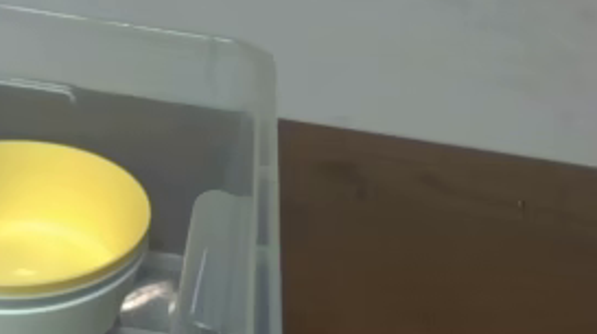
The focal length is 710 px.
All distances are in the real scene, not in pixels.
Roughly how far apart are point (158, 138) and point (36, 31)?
0.263ft

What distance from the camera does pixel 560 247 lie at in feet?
1.656

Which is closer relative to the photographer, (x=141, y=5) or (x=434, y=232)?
(x=434, y=232)

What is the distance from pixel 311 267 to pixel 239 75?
0.451 feet

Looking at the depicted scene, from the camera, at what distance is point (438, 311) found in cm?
41.3

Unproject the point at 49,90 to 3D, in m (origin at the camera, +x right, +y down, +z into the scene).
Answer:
(-0.127, -0.039, 0.353)

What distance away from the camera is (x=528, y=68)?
59.8cm

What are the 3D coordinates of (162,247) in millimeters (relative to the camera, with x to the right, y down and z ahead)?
(-76, 45, 391)

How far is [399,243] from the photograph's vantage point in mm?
472

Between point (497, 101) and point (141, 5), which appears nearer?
point (141, 5)

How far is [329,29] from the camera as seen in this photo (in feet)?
1.887

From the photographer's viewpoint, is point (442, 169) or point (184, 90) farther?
point (442, 169)

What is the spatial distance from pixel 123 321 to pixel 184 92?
0.118 meters

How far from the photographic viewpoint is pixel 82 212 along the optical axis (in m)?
0.346

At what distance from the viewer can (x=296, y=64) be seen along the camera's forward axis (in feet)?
1.931

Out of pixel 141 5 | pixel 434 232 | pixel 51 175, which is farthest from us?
pixel 141 5

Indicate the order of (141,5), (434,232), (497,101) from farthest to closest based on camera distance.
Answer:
(497,101)
(141,5)
(434,232)

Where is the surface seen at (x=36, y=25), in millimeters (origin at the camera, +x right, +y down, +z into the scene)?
(-129, -70, 341)

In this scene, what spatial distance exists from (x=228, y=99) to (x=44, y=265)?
0.402 ft

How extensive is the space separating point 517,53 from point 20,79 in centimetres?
39.8

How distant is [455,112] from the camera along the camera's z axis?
2.015 ft

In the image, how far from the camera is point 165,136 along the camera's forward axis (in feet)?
1.198

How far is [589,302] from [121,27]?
324 millimetres
